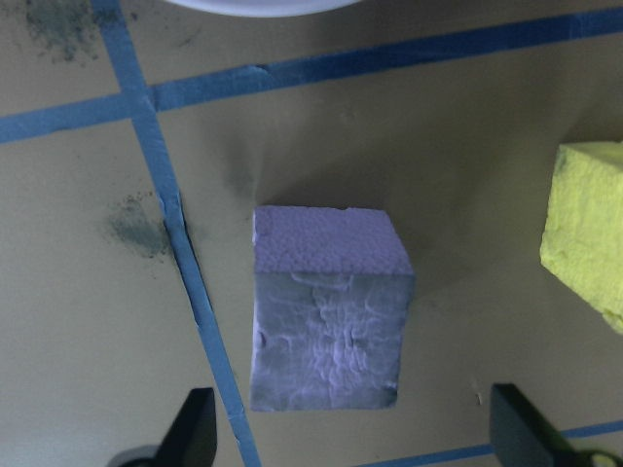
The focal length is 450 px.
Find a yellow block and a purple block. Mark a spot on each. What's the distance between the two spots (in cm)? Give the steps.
Yellow block: at (590, 229), depth ~ 18.2 cm
Purple block: at (326, 311), depth ~ 15.7 cm
Gap across the image ~ 11.1 cm
Depth gap = 18.2 - 15.7 = 2.5 cm
Total distance = sqrt(gap across the image**2 + depth gap**2) = sqrt(11.1**2 + 2.5**2) = 11.4 cm
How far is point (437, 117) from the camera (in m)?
0.189
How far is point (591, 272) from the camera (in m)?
0.184
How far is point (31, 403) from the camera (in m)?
0.240
